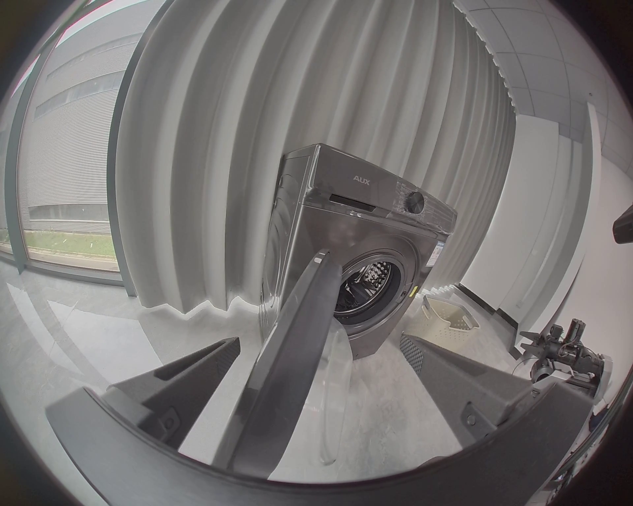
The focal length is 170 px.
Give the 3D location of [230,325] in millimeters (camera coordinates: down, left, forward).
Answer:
(385, 449, 801)

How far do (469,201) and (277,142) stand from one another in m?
1.715

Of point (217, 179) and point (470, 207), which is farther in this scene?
point (470, 207)

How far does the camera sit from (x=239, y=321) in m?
0.845

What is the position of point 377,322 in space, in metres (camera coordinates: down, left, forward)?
(0.295, -0.258, 0.667)

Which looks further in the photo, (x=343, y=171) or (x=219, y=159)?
(x=219, y=159)

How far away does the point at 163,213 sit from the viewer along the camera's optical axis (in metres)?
0.516

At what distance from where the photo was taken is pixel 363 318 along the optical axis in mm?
644

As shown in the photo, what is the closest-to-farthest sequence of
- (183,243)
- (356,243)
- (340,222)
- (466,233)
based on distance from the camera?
(340,222) → (356,243) → (183,243) → (466,233)

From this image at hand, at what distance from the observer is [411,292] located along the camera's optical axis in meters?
0.639

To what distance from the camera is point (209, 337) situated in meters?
0.695

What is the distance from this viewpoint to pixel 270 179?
0.645 metres

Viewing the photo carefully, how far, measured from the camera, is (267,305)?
2.047 feet

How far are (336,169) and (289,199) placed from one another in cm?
15.7

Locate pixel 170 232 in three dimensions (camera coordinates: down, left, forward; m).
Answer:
(-0.081, 0.566, 0.541)

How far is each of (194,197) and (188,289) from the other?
446 mm

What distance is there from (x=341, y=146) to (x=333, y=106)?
184 mm

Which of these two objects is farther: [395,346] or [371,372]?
[395,346]

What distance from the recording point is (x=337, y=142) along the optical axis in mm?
681

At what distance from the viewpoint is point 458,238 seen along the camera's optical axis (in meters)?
1.419

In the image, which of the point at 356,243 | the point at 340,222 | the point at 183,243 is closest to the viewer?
the point at 340,222

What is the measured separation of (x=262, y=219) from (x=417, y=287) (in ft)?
2.357

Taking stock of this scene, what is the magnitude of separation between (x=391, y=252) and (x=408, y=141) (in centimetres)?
70.6
